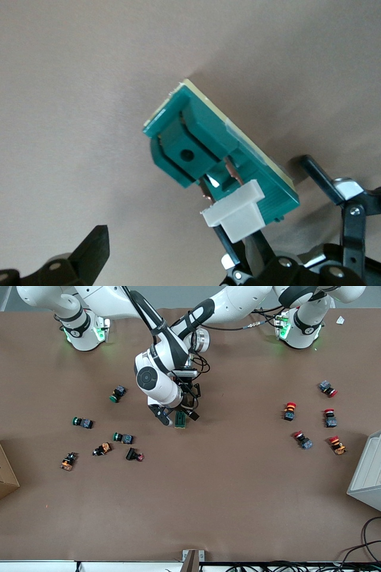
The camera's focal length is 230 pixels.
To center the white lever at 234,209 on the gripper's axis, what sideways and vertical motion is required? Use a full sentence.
Aiming the tool tip at the white lever at 234,209 without moving forward requires 3.7 centimetres to the right and 2.1 centimetres up.
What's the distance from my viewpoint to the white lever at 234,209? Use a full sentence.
Measured from the camera, the white lever at 234,209 is 14.4 centimetres away.
